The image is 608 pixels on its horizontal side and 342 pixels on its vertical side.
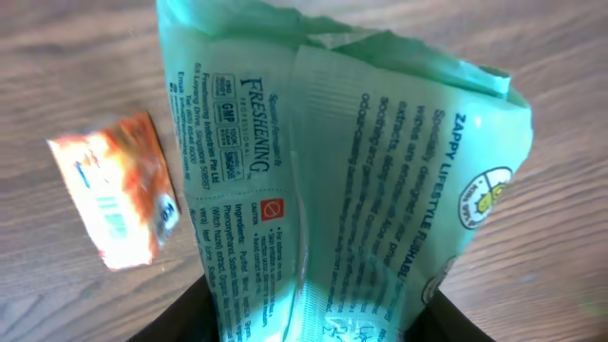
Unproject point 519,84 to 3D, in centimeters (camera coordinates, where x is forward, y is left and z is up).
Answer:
(18.4, -12.9, 5.3)

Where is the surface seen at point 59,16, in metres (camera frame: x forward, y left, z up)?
(0.163, 0.131, 0.083)

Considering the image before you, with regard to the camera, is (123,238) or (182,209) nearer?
(123,238)

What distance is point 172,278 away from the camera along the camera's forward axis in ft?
0.765

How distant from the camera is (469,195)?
2.12 inches

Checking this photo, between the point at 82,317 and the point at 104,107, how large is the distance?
0.179 m

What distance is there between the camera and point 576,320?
26.4 centimetres

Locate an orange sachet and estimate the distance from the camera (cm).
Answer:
[120,190], 14.8 cm

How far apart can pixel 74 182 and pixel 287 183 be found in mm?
129

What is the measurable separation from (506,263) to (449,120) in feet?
0.798

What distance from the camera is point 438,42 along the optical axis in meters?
0.174

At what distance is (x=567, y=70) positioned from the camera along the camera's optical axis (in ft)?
0.596

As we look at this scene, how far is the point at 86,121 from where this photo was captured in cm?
18.5

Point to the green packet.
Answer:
[361,190]

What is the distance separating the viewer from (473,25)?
171 mm

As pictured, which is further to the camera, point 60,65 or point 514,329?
point 514,329

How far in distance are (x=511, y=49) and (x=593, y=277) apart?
0.204 meters

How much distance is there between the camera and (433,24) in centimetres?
17.0

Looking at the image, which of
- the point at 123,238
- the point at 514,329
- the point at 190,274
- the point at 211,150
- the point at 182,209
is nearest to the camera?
the point at 211,150
